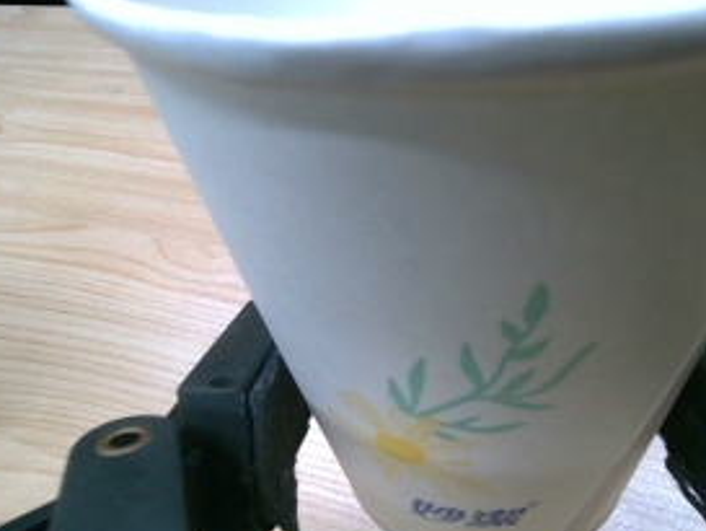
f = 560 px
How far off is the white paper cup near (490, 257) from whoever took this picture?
around 1.6 inches
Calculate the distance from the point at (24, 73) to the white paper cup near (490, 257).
around 19.6 inches
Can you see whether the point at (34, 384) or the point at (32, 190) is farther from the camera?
the point at (32, 190)
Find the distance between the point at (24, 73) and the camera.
around 17.7 inches
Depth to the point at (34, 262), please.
around 10.8 inches
